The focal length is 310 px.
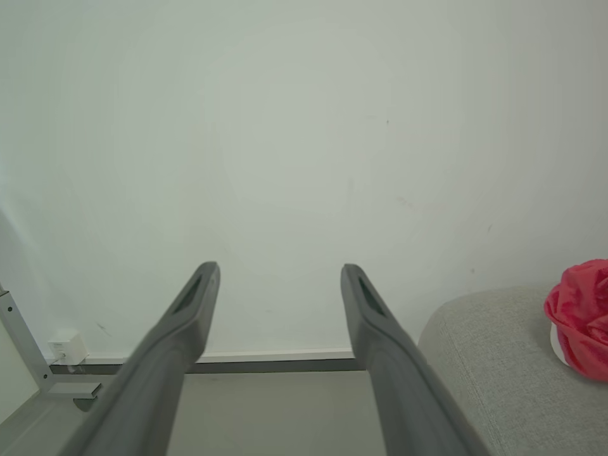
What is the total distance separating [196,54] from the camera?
0.626m

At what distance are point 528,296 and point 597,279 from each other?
152 mm

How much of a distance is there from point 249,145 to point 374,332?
640 millimetres

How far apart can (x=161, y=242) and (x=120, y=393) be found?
79.0 cm

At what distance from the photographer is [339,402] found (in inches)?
28.14

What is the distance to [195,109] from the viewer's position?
25.96 inches

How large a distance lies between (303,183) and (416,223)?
25.7 cm

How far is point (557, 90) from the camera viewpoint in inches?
22.51

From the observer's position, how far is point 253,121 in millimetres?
654

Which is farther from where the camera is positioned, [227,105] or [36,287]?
[36,287]

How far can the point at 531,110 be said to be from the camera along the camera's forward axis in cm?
58.6

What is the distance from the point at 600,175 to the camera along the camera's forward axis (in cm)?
60.2

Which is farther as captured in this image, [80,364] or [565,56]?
[80,364]

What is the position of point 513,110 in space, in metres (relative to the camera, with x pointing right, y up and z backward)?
(0.376, 0.212, -0.591)

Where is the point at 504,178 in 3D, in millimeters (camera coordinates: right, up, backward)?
(386, 95, -628)

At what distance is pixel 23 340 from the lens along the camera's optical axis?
758 millimetres

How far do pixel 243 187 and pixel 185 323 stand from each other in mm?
645

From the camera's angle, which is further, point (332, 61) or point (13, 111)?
point (13, 111)

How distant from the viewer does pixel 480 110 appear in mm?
598

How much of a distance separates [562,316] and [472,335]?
0.363ft

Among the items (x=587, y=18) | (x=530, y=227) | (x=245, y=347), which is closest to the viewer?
(x=587, y=18)

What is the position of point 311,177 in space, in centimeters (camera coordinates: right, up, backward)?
(1.1, 10.8, -67.4)

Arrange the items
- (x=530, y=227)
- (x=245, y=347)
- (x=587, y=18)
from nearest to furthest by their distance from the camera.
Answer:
(x=587, y=18)
(x=530, y=227)
(x=245, y=347)
